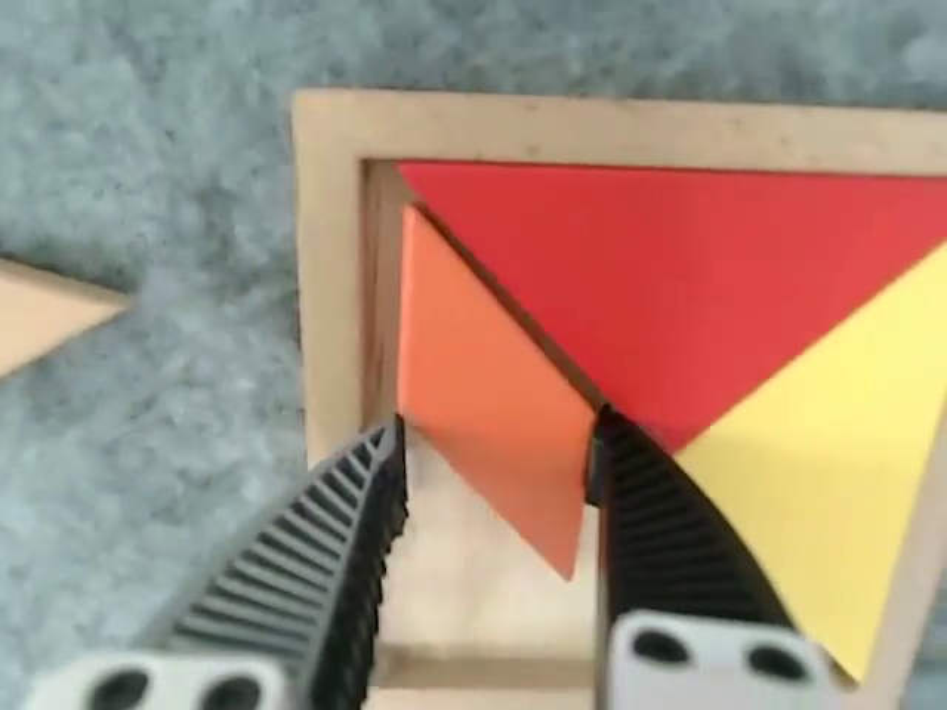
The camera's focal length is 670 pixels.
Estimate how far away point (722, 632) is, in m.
0.07
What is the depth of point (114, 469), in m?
0.13
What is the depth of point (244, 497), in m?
0.13
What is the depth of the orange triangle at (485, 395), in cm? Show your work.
Physical span ≈ 2.6 cm
Edges: (433, 442), (539, 349)
Span in the image = √((539 − 433)² + (442 − 349)²) = 141 px
Distance from the camera = focal length × physical span ÷ span in the image = 670 × 2.6 ÷ 141 = 12.4 cm
